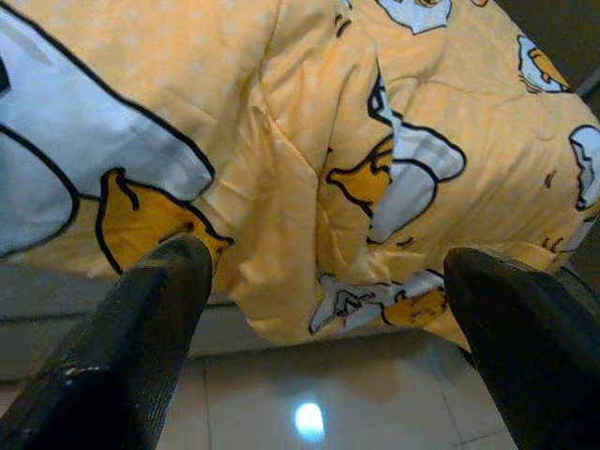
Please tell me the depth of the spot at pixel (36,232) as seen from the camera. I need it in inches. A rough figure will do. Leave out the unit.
12

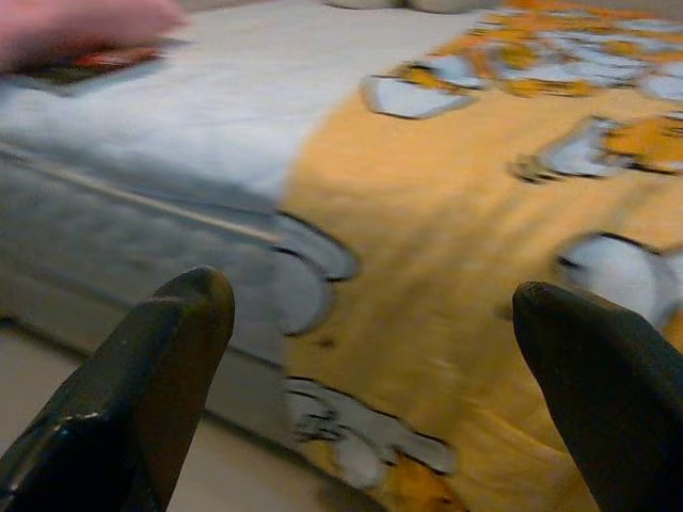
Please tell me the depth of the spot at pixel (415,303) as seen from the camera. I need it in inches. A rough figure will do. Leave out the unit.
16

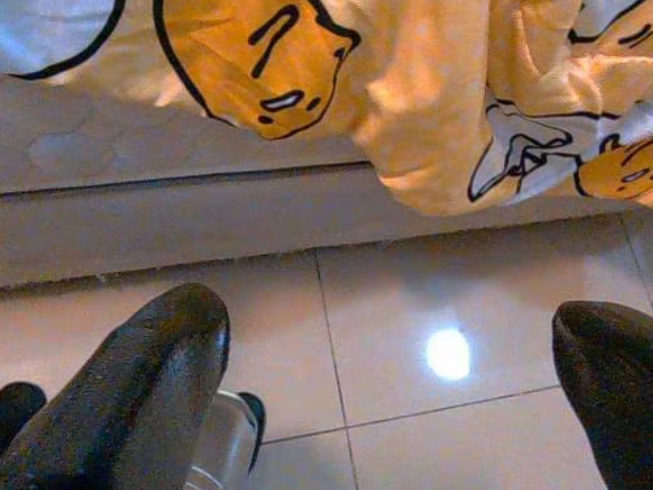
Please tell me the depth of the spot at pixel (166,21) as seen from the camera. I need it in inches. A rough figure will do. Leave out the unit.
12

